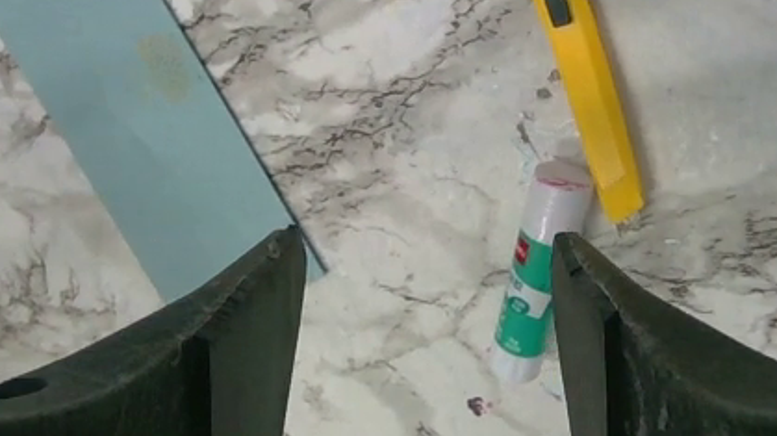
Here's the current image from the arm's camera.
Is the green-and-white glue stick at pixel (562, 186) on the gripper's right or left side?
right

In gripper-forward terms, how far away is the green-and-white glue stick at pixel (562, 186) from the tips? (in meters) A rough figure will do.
0.06 meters

